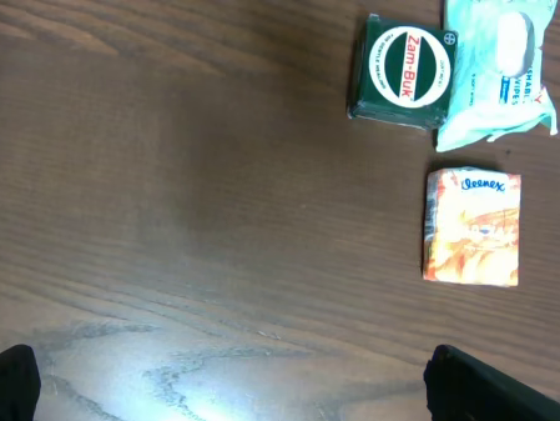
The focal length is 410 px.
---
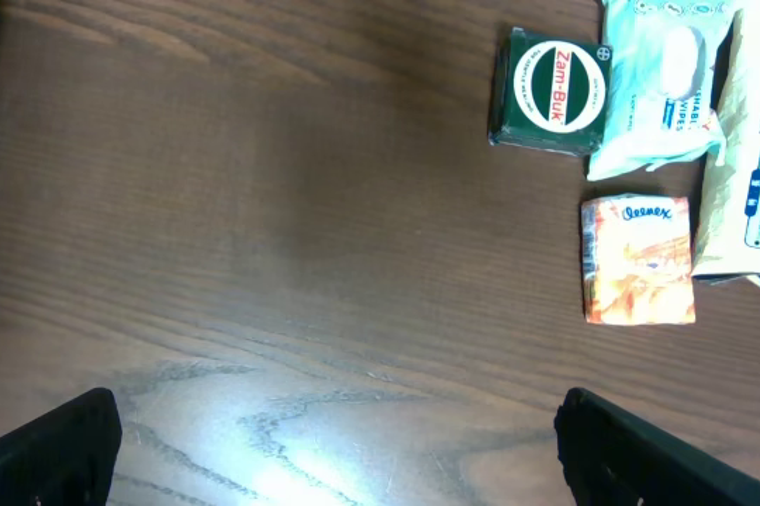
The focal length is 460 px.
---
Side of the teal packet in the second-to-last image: right.
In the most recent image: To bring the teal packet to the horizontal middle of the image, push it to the left.
